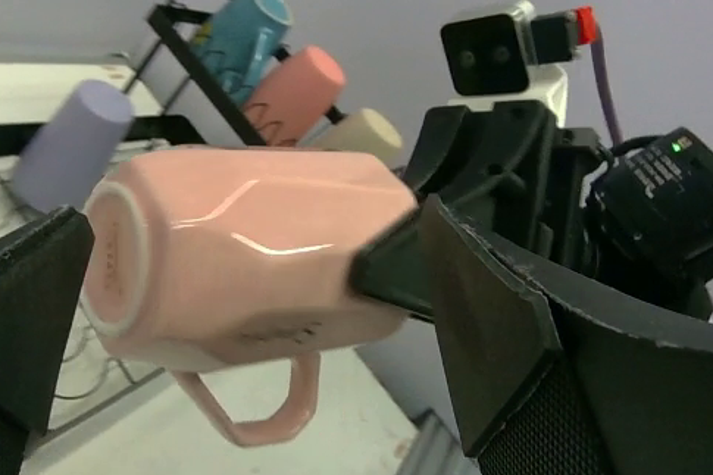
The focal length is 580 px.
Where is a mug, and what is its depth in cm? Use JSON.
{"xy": [224, 249], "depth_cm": 17.3}
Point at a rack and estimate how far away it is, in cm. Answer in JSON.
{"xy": [169, 16], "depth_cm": 56.3}
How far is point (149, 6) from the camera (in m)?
0.916
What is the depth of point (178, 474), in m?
0.506
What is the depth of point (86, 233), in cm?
14.7
